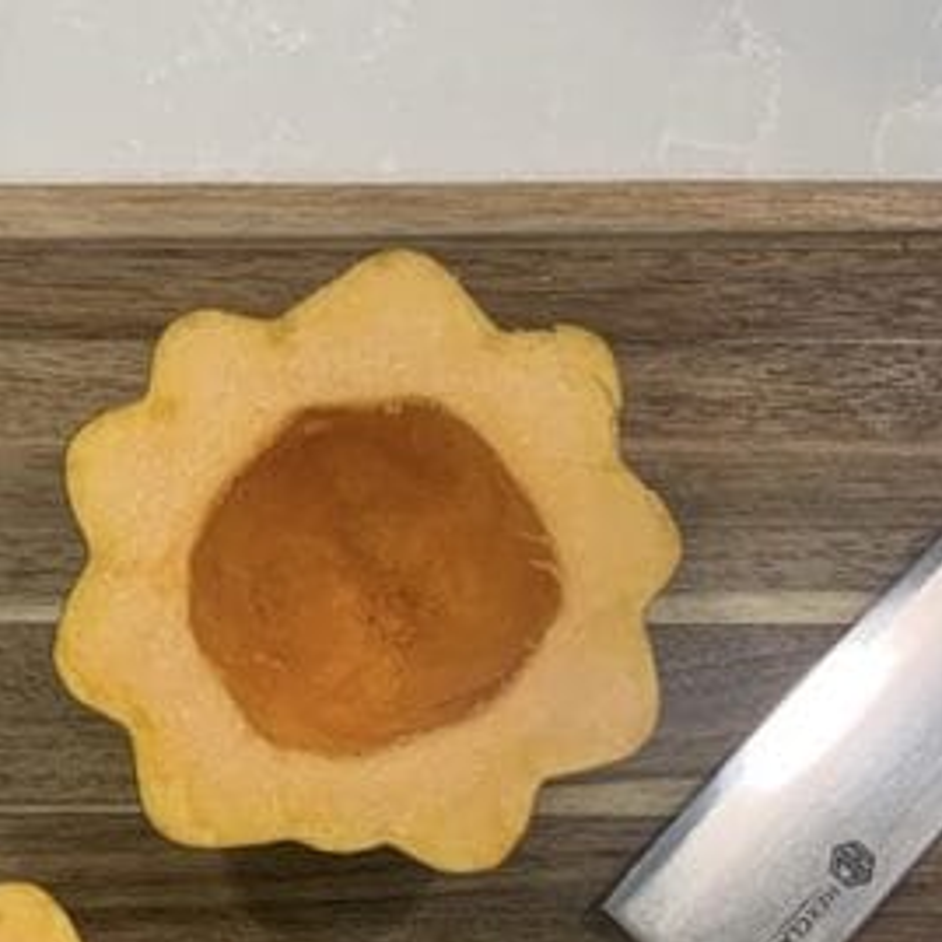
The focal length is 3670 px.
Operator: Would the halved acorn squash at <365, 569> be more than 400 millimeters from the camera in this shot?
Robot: yes
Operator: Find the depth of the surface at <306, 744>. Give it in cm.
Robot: roughly 73.6 centimeters
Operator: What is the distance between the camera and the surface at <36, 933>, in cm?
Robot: roughly 71.8 centimeters
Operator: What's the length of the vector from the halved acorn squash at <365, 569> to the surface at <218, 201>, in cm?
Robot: roughly 8.9 centimeters
